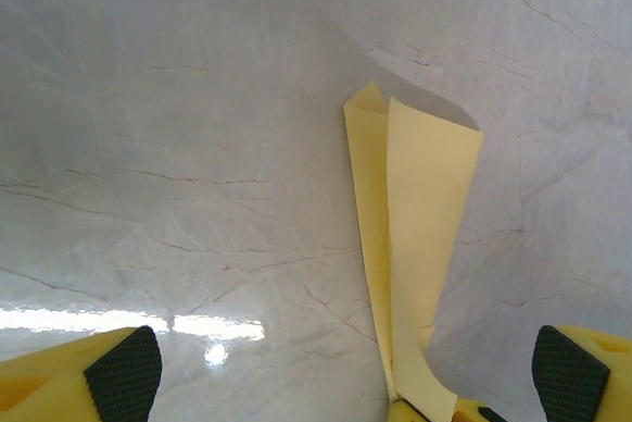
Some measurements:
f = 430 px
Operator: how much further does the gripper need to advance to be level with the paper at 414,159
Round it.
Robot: That'd be 10 cm.
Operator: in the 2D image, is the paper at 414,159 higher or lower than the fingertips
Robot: In the 2D image, the paper at 414,159 appears higher than the fingertips.
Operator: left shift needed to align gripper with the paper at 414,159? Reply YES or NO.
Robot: NO.
